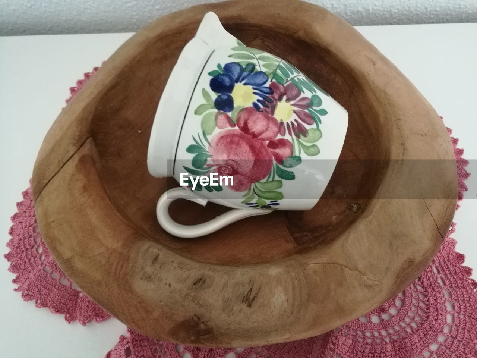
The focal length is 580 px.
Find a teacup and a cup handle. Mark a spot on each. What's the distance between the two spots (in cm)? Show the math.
Teacup: at (241, 132), depth ≈ 28.8 cm
Cup handle: at (197, 228), depth ≈ 32.5 cm
Difference in the image plane ≈ 5.6 cm
Depth difference = 32.5 − 28.8 = 3.7 cm
Distance = √(difference in the image plane² + depth difference²) = √(5.6² + 3.7²) = 6.7 cm
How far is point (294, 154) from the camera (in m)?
0.294
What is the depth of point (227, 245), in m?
0.330
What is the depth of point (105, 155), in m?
0.335
